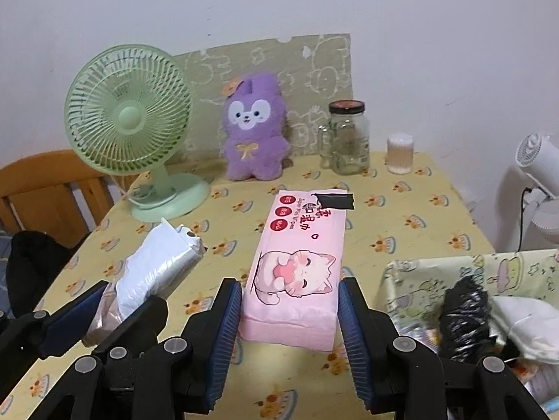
Between the black bag at pixel column 465, row 316 and the green desk fan at pixel column 133, row 123, the one closer to the camera is the black bag.
The small cotton-swab tub at pixel column 400, row 153 sits 569 mm from the camera.
The breadth of the purple plush toy at pixel column 255, row 135 is about 123 mm.
The purple plush toy at pixel column 255, row 135 appears at a camera distance of 586 mm.
